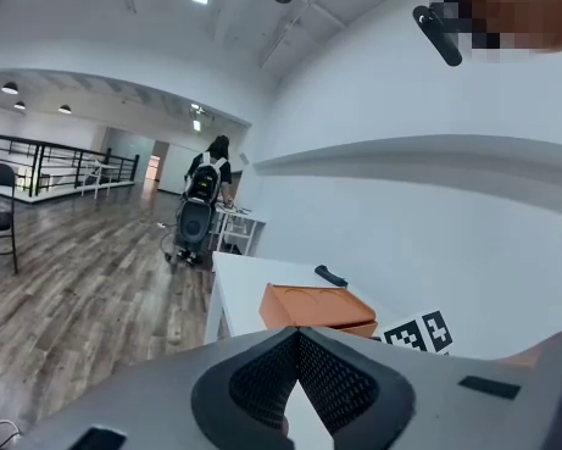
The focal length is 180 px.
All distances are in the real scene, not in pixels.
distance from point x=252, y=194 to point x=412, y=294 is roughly 2.52 meters
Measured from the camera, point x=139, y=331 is 0.94 meters away.
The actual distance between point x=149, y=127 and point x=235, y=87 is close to 2.78 meters.
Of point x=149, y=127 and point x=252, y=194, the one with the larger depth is point x=149, y=127.
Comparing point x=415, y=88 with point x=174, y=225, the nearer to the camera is point x=415, y=88.
